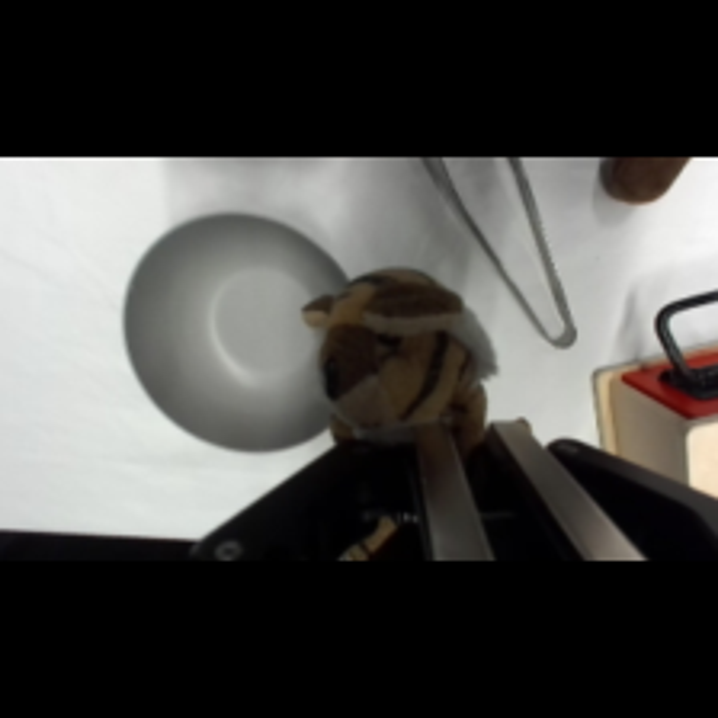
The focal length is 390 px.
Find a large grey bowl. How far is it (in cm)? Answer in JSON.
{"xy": [219, 338], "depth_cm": 33.8}
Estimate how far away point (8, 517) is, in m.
0.409
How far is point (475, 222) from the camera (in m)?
0.308
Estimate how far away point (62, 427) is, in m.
0.375
